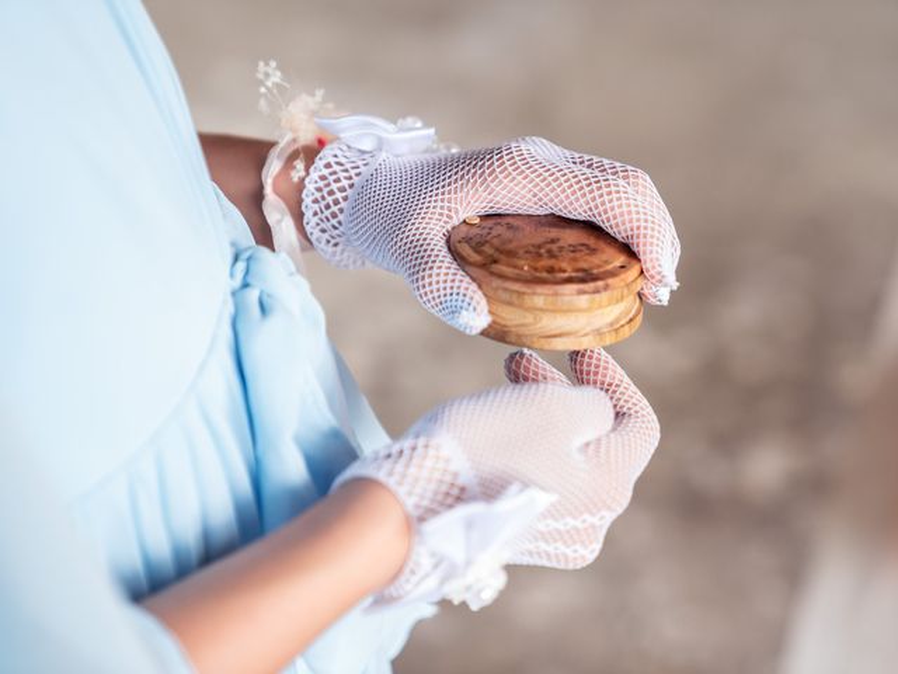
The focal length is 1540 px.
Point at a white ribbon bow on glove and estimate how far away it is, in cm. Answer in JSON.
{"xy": [380, 134], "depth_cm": 58.3}
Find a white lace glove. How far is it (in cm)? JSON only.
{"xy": [460, 188], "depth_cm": 54.3}
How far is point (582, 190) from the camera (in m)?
0.536
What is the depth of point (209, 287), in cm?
47.4
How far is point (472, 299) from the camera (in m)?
0.506
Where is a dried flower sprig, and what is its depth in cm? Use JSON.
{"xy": [292, 111], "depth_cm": 60.9}
